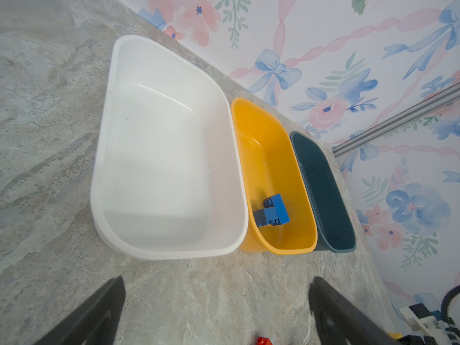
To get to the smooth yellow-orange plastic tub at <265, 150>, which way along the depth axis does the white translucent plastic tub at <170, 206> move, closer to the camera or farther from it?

farther

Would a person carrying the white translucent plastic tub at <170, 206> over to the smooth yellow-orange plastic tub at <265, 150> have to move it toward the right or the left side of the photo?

right

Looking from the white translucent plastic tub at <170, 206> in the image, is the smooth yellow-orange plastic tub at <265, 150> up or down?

up

